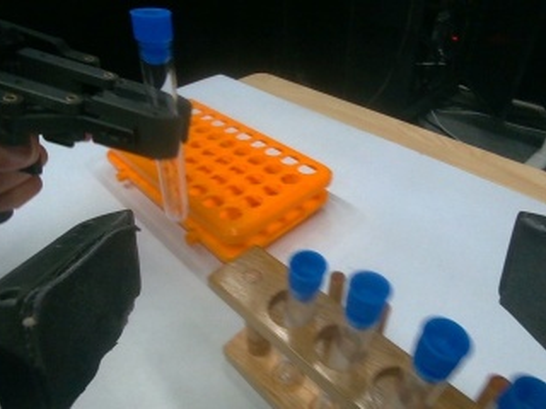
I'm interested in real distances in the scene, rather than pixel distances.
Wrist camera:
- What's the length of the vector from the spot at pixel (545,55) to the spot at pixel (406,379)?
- 221.0cm.
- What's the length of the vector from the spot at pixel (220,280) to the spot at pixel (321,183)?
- 16.2cm.
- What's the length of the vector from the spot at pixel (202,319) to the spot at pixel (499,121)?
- 165.3cm.
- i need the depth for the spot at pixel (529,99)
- 189.4cm.
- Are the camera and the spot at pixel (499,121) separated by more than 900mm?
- Yep.
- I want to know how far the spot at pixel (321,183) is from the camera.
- 32.8cm.
